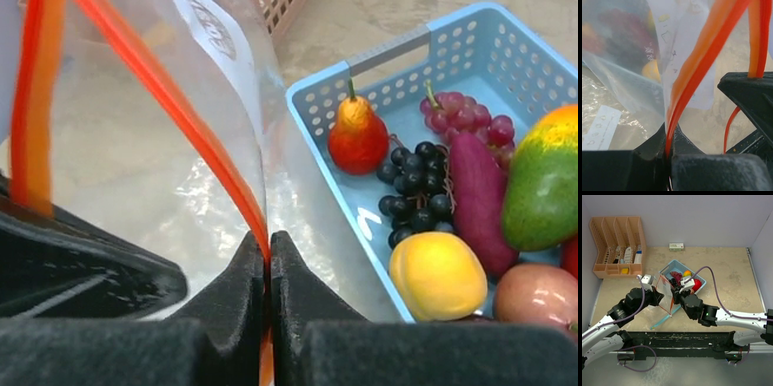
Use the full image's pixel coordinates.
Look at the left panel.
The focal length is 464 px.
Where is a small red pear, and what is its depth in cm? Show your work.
Location: (358, 135)
Opposite edges: (346, 172), (371, 107)
Size in the image = √((371 − 346)² + (172 − 107)²) = 70 px
Actual size ≈ 6.4 cm
Depth = focal length × actual size / size in the image = 464 × 6.4 / 70 = 42.4 cm
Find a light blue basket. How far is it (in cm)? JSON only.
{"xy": [453, 39], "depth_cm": 42.3}
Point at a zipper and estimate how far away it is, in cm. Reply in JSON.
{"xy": [158, 80], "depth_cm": 10.3}
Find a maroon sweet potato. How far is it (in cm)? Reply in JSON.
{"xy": [480, 198], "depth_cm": 34.8}
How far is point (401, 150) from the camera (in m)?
0.408
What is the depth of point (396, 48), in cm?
40.9
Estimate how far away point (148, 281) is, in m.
0.178
